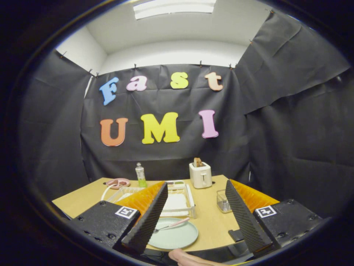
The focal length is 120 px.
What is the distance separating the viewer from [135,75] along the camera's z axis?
1.15 metres

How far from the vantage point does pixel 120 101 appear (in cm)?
110.0

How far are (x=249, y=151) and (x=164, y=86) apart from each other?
116.5 centimetres

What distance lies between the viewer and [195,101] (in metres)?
1.14

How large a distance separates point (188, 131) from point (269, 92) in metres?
0.82

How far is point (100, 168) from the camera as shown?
98.1 cm

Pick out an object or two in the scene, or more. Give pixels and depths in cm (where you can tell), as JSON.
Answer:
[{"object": "pale green plate", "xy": [175, 235]}, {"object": "green bottle", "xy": [140, 176], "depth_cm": 76.2}, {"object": "white dish rack", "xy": [179, 201], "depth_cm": 51.3}, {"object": "small wire basket", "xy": [223, 202]}, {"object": "wooden table", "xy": [212, 218], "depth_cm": 33.8}, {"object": "pink dish", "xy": [117, 182], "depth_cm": 79.1}]

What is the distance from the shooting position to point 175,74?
118.1 centimetres

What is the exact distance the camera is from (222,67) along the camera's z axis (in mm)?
1229

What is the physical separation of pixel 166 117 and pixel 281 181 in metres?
1.17

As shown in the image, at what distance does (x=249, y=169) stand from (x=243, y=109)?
2.469 ft

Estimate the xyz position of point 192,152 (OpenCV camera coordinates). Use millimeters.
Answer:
(136, 201, 1059)

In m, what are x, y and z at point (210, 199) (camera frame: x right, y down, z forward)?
(0.157, 0.397, 0.507)

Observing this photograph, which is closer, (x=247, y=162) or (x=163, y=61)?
(x=247, y=162)

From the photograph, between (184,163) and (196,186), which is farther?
(184,163)

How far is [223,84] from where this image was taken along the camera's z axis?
3.877 ft

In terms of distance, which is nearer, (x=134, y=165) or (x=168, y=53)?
(x=134, y=165)

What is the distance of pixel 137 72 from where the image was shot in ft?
3.79
